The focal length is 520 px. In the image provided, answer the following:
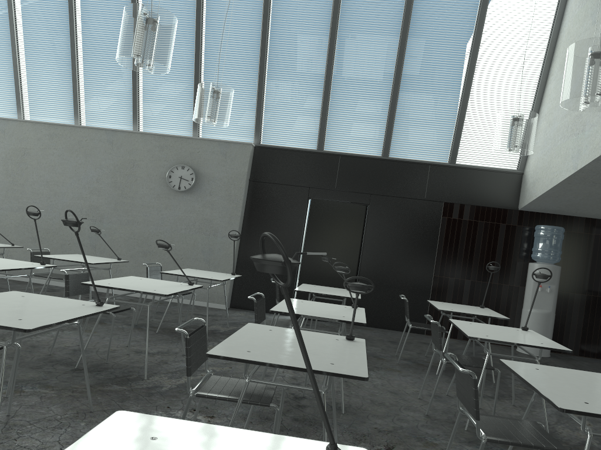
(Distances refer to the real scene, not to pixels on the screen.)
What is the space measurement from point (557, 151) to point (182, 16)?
18.1ft

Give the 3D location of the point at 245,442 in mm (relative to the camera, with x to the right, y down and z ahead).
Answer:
(-143, 568, 1359)

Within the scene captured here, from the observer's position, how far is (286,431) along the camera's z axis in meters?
3.24

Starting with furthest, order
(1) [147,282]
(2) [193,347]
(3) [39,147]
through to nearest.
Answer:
(3) [39,147] → (1) [147,282] → (2) [193,347]

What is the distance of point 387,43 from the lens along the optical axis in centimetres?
742

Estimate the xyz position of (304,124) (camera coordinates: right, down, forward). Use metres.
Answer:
(0.06, -1.53, 7.91)

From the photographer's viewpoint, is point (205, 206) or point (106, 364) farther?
point (205, 206)

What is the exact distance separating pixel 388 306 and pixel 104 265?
437 centimetres

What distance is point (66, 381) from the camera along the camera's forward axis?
3648 mm

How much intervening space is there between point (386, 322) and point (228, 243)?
2.64 meters

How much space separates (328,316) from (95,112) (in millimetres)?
6208

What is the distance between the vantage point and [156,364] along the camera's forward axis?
4.37m

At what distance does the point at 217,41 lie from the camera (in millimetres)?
7757

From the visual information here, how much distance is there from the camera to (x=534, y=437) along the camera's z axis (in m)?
2.43

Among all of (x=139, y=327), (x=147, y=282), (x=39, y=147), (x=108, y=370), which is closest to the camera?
(x=108, y=370)

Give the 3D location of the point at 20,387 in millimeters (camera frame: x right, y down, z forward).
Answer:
(-1841, 1070, 3418)

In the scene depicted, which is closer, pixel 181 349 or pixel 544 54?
pixel 181 349

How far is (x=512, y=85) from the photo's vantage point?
287 inches

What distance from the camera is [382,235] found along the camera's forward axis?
7.78 metres

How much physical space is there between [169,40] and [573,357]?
6.81m

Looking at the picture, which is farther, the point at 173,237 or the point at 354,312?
the point at 173,237

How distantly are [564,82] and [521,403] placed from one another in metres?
2.77

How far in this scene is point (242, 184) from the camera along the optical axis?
783 centimetres
